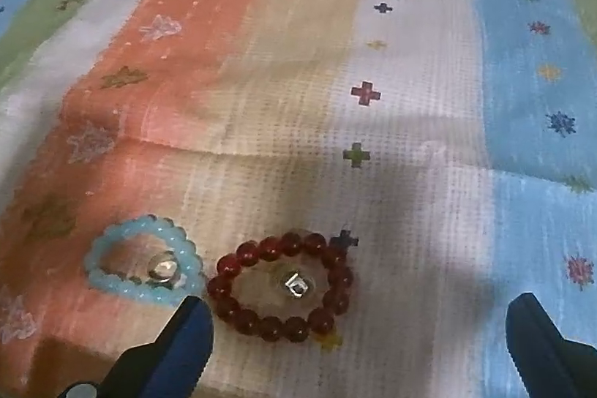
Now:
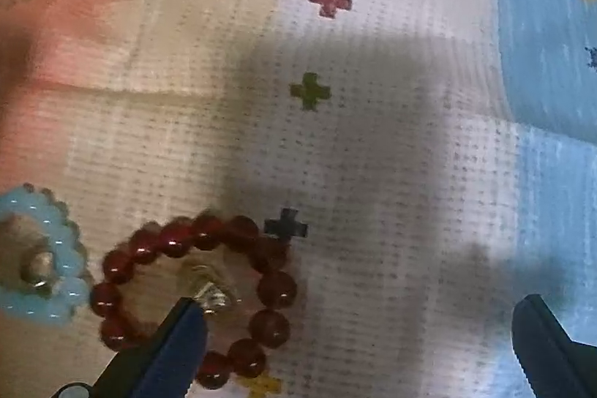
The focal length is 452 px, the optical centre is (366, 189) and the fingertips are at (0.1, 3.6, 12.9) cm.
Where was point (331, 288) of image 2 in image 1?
[375, 275]
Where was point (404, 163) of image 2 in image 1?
[420, 197]
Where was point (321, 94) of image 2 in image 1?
[364, 156]
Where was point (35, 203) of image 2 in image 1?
[159, 227]
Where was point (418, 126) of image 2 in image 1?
[427, 174]
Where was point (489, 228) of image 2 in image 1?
[475, 234]
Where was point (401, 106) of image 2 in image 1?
[416, 162]
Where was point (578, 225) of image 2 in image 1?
[538, 231]
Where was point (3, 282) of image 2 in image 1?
[134, 279]
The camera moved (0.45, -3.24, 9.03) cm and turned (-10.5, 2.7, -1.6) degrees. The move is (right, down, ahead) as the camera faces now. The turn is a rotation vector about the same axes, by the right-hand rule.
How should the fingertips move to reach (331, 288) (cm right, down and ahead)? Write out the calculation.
Match in image 1: (375, 275)
Lens distortion: small
Without the rotation = (375, 275) rotated by (10.5, -2.7, 1.6) degrees = (352, 191)
Parallax in y = 191 - 288 = -97 px
Pixels from centre = 191 - 189 = 2 px
Depth = (focal length * move down - pixels from centre * move ahead) / parallax = (452 * (-3.24) - 2 * 9.03) / (-97) = (-1464.48 - 18.06) / (-97) = -1482.54 / (-97) = 15.3 cm
Right of the camera = (x - centre x) * depth / focal length = (331 - 366) * 15.3 / 452 = -1.2 cm
Down from the camera = (y - centre y) * depth / focal length = (288 - 189) * 15.3 / 452 = 3.4 cm
From the fingertips = (right, down, depth) - fingertips = (-1.2, 3.4, 15.3) - (0.1, 3.6, 12.9) = (-1.3, -0.2, 2.4) cm
Would the fingertips close on that exact spot? no
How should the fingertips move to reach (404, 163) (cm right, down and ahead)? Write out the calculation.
Match in image 1: (420, 197)
Lens distortion: small
Without the rotation = (420, 197) rotated by (10.5, -2.7, 1.6) degrees = (400, 115)
Parallax in y = 115 - 163 = -48 px
Pixels from centre = 115 - 189 = -74 px
Depth = (focal length * move down - pixels from centre * move ahead) / parallax = (452 * (-3.24) - (-74) * 9.03) / (-48) = (-1464.48 - (-668.22)) / (-48) = -796.26 / (-48) = 16.6 cm
Right of the camera = (x - centre x) * depth / focal length = (404 - 366) * 16.6 / 452 = 1.4 cm
Down from the camera = (y - centre y) * depth / focal length = (163 - 189) * 16.6 / 452 = -1.0 cm
From the fingertips = (right, down, depth) - fingertips = (1.4, -1.0, 16.6) - (0.1, 3.6, 12.9) = (1.3, -4.6, 3.7) cm
Would the fingertips close on that exact spot? no
